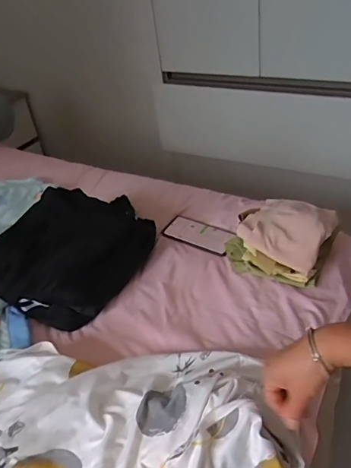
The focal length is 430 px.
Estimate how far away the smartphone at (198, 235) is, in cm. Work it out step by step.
Opposite edges: (165, 227), (225, 249)
True span across the view: about 14.6 cm
Span in the image = sqrt((225 - 165)^2 + (249 - 227)^2) = 64 px
Depth = focal length * true span / span in the image = 430 * 14.6 / 64 = 98.1 cm
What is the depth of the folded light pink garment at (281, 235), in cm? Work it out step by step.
Opposite edges: (243, 213), (319, 255)
True span across the view: about 17.1 cm
Span in the image = sqrt((319 - 243)^2 + (255 - 213)^2) = 87 px
Depth = focal length * true span / span in the image = 430 * 17.1 / 87 = 84.5 cm
